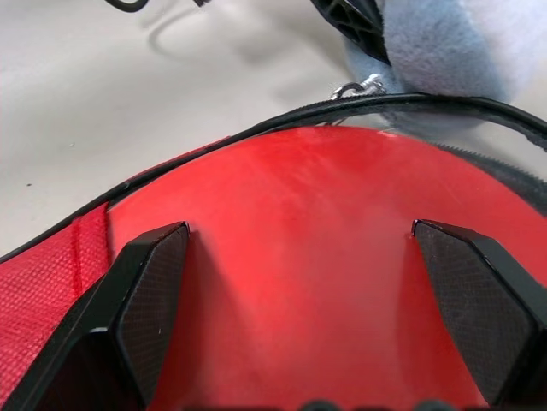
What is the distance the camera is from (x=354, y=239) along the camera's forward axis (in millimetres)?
101

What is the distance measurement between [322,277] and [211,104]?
0.392ft

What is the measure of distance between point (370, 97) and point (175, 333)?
0.353 feet

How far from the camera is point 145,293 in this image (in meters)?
0.07

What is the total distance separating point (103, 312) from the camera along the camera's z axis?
0.198ft

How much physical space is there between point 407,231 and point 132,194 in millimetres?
91

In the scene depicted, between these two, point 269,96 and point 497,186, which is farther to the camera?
point 269,96

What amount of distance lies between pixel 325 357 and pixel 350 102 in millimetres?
94

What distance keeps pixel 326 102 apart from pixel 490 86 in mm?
58

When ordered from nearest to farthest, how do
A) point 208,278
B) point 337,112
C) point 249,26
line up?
point 208,278 → point 337,112 → point 249,26

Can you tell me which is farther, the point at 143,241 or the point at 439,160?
the point at 439,160

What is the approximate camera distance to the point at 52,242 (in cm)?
10.4

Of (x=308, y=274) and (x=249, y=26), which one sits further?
(x=249, y=26)

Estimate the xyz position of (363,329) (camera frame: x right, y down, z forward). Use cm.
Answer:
(2.5, 3.2, 8.7)

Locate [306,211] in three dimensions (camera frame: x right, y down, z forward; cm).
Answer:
(1.2, 0.2, 10.6)

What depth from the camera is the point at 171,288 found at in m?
0.09

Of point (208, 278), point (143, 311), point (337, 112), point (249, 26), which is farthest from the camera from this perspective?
point (249, 26)

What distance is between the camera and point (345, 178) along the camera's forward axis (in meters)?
0.11

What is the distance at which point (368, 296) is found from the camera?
9.2 cm

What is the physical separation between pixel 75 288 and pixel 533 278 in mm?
109

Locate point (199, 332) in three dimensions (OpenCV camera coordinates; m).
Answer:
(-0.018, 0.033, 0.087)

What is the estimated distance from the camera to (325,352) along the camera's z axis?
0.09 metres

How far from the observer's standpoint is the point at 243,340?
8.7 cm
